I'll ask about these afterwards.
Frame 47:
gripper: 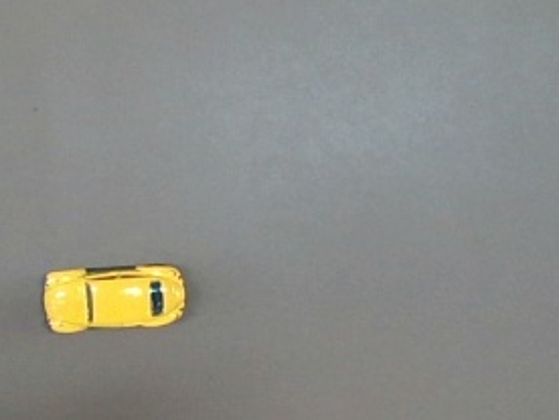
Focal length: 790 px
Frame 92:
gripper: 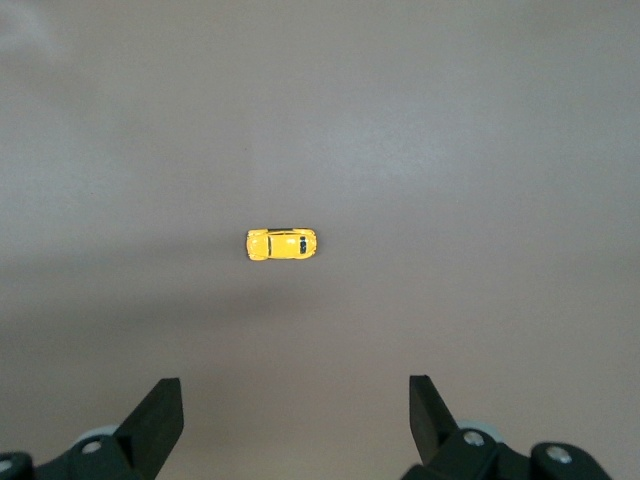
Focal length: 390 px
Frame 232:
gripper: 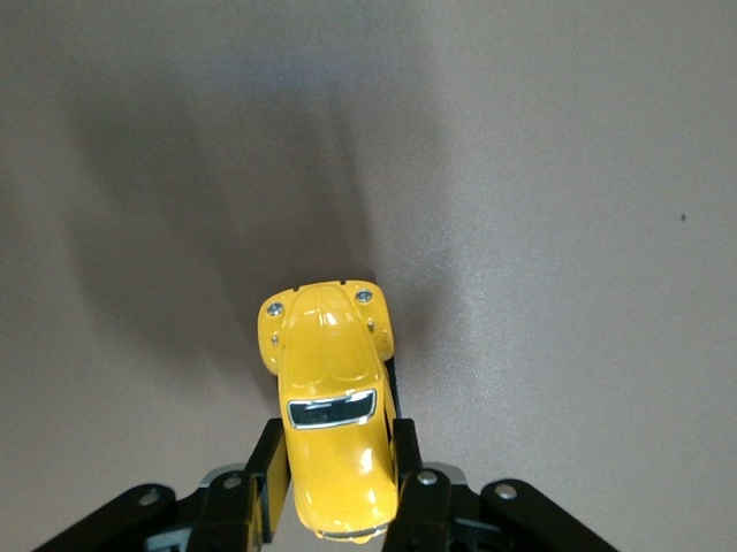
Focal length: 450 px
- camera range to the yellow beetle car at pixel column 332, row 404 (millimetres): 135
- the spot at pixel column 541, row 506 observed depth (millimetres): 102
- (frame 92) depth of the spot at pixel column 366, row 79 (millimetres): 571
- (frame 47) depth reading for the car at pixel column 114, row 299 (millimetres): 554
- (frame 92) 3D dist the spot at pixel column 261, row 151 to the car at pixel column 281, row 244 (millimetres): 146
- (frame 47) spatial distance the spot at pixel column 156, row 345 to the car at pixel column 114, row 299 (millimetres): 64
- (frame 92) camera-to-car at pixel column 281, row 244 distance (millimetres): 561
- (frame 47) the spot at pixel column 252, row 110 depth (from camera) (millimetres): 600
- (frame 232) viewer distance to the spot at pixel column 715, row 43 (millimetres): 150
